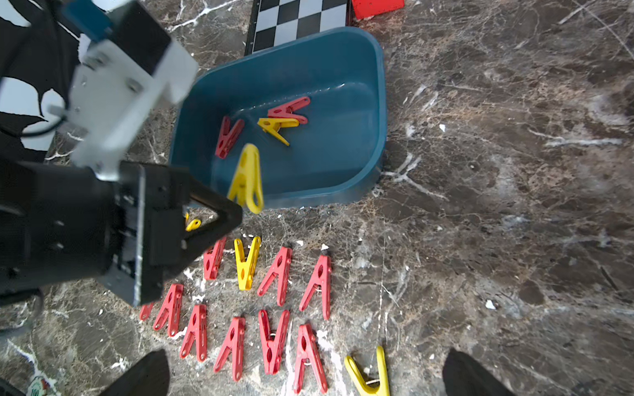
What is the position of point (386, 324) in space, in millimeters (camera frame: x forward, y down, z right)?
(253, 107, 62)

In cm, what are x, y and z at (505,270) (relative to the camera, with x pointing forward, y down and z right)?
(23.6, 5.6, 15.4)

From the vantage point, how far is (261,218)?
331 mm

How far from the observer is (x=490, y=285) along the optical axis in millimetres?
236

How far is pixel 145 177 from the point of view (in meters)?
0.13

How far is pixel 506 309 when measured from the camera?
0.749 feet

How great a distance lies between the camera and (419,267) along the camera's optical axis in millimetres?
258

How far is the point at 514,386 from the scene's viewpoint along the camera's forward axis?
0.21 metres

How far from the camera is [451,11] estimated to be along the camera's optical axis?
0.32 meters

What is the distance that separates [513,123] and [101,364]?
1.791 feet

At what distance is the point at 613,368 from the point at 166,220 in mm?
303

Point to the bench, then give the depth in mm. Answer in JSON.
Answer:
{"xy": [512, 207], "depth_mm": 248}

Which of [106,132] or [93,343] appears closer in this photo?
[106,132]

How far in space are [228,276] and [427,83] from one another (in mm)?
301

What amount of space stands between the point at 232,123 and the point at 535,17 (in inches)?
13.95

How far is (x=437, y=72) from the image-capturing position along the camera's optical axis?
30.8 centimetres

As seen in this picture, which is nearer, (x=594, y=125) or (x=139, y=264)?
(x=139, y=264)

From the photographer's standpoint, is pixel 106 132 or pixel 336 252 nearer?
pixel 106 132

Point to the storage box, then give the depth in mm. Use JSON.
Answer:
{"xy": [336, 155], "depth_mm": 317}
